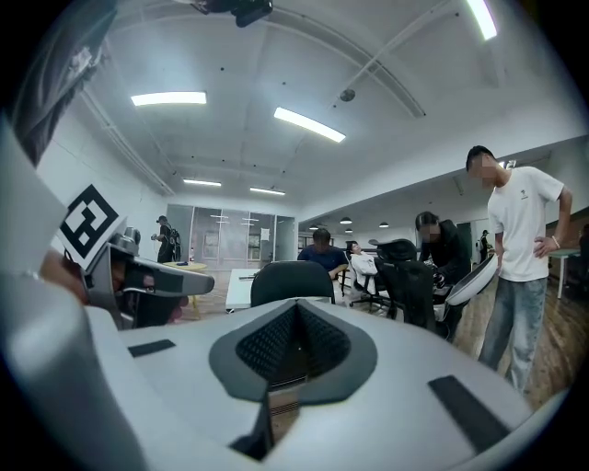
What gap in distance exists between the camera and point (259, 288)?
60.9 cm

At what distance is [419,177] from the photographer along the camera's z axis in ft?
6.301

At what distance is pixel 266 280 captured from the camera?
627 millimetres

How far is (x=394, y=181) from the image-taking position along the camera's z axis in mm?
2410

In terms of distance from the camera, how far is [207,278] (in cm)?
14.4

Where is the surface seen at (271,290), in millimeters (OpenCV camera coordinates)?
(-108, 267, 620)

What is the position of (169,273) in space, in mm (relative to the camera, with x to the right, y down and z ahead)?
(-123, 40, 106)

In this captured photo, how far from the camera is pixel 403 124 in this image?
1.930m

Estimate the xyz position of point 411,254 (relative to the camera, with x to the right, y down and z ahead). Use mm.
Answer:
(672, 121, 657)

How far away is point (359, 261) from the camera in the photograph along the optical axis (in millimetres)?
2167

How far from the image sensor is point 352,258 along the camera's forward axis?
2.261 metres

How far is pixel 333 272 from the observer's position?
5.283 feet
